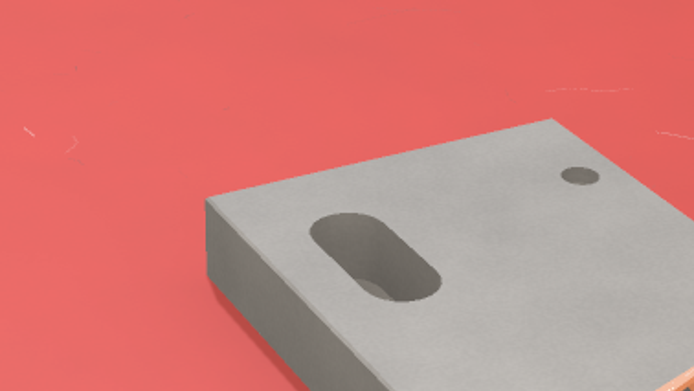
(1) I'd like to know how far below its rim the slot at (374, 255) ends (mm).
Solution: Around 14mm.
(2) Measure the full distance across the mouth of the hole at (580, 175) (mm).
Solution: Around 7mm.
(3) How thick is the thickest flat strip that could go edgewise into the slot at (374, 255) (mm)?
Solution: Around 14mm.
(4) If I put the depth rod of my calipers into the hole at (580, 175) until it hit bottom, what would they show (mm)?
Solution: Around 3mm.
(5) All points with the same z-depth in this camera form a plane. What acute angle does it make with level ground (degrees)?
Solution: Around 62°.
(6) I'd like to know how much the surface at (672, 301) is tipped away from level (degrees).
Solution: Around 0°.
